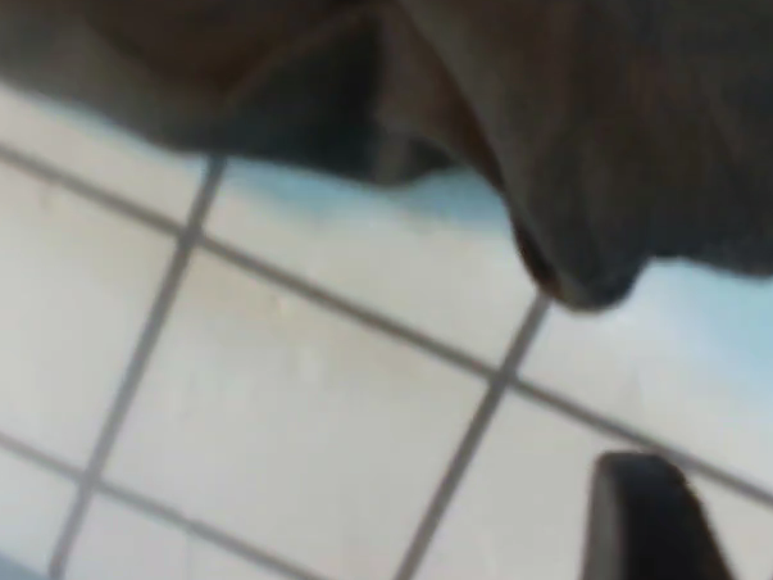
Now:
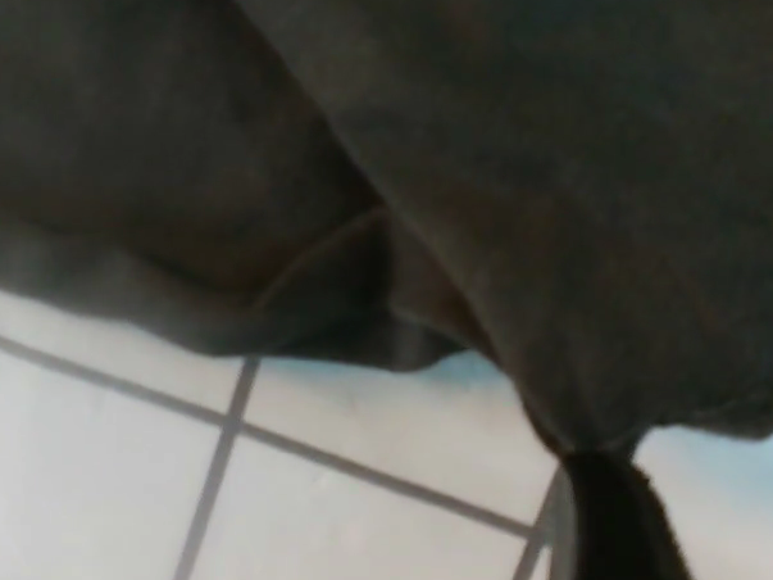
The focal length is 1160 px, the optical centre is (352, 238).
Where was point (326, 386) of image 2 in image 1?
[296, 201]
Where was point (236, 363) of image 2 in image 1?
[199, 168]
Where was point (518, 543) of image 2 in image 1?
[480, 386]
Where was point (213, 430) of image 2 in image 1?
[168, 242]
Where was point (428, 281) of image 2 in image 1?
[422, 86]
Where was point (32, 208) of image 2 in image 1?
out of view
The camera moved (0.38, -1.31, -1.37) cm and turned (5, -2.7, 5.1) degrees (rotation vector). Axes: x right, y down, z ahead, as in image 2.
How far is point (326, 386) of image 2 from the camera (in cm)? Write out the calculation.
In image 1: (296, 201)
Lens distortion: small
Without the rotation = (296, 201) rotated by (-5, 2.7, -5.1) degrees = (352, 305)
Disparity in y = 305 - 386 = -81 px
Pixels from centre = 305 - 238 = 67 px
Depth = (focal length × move down - pixels from centre × move ahead) / disparity = (1160 × (-1.31) - 67 × (-1.37)) / (-81) = (-1519.6 - (-91.79)) / (-81) = -1427.81 / (-81) = 17.6 cm
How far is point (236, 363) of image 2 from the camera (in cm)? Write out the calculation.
In image 1: (199, 168)
Lens distortion: small
Without the rotation = (199, 168) rotated by (-5, 2.7, -5.1) degrees = (253, 281)
Disparity in y = 281 - 363 = -82 px
Pixels from centre = 281 - 238 = 43 px
Depth = (focal length × move down - pixels from centre × move ahead) / disparity = (1160 × (-1.31) - 43 × (-1.37)) / (-82) = (-1519.6 - (-58.91)) / (-82) = -1460.69 / (-82) = 17.8 cm
